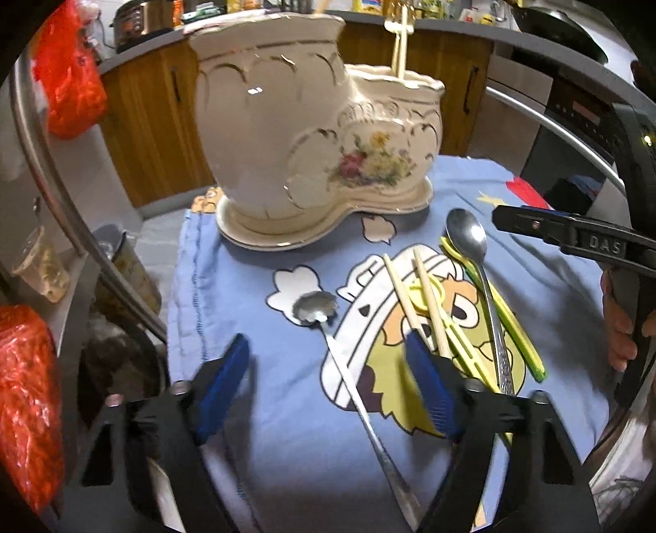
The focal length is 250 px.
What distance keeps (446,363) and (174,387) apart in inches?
4.04

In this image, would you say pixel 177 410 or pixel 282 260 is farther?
pixel 282 260

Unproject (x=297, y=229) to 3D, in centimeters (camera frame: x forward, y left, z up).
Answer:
(16.3, 2.0, 2.7)

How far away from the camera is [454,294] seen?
16.3cm

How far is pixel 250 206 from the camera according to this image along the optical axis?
0.474 feet

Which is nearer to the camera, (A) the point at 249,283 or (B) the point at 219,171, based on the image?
(B) the point at 219,171

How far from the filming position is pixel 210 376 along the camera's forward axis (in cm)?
8.1

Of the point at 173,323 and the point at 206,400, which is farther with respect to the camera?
the point at 173,323

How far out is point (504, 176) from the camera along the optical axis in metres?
0.285

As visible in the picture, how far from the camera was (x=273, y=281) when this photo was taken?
0.542 ft

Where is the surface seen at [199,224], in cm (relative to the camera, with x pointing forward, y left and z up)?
(19.1, 10.8, 4.0)

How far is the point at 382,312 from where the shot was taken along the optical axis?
15.4cm

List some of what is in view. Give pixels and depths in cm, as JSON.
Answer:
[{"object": "blue cartoon-print cloth", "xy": [254, 430], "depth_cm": 10.5}, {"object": "cream ceramic utensil holder", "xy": [311, 135], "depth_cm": 11.0}, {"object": "small metal spoon", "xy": [323, 323], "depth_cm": 14.6}]

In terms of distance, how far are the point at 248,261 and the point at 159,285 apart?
0.804m

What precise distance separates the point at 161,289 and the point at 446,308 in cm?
89.5

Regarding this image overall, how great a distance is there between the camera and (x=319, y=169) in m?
0.130

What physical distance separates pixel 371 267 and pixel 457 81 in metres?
0.717

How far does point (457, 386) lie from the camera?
0.241 ft
